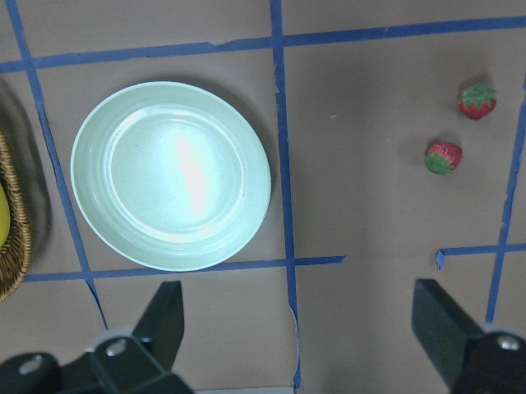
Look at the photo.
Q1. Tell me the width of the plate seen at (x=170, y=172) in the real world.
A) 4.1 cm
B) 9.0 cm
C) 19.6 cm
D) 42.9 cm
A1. C

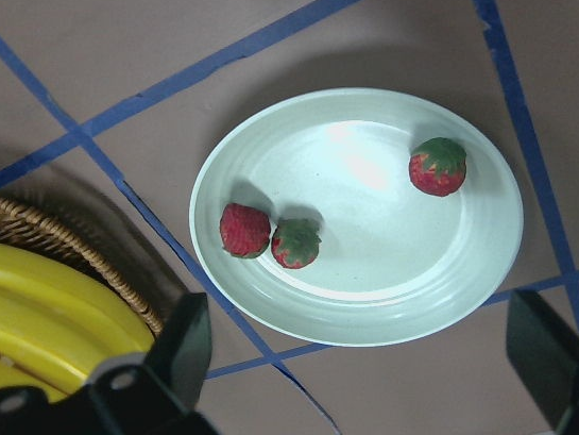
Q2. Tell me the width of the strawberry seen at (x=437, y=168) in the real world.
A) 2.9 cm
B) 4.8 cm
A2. A

